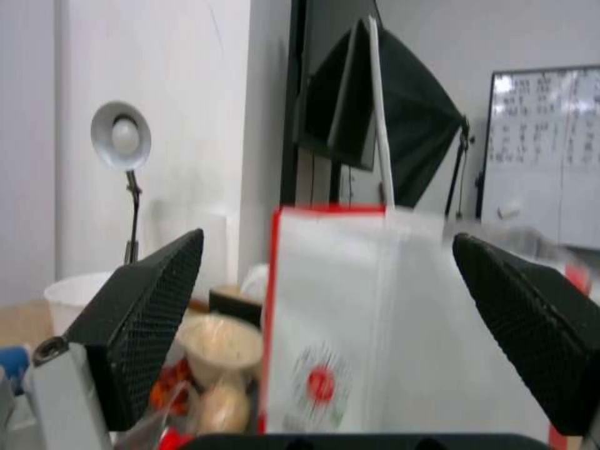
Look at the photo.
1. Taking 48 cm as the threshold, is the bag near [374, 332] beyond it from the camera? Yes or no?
No.
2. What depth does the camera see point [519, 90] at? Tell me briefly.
About 205.1 cm.
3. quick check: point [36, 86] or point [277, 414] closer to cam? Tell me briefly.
point [277, 414]
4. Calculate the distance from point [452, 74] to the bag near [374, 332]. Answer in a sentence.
It's about 259.5 cm.
